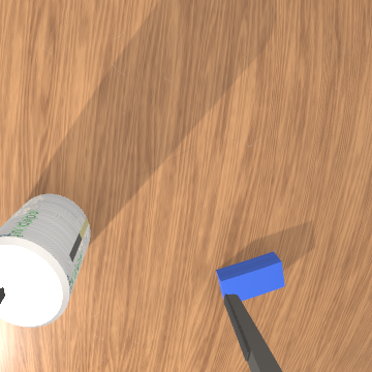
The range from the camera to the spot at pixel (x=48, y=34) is 262 mm.
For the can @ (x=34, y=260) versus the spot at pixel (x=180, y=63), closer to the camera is the can @ (x=34, y=260).
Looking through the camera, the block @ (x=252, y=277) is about 320 mm away.
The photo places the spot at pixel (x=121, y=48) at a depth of 275 mm.
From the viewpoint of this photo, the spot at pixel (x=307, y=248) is 347 mm away.
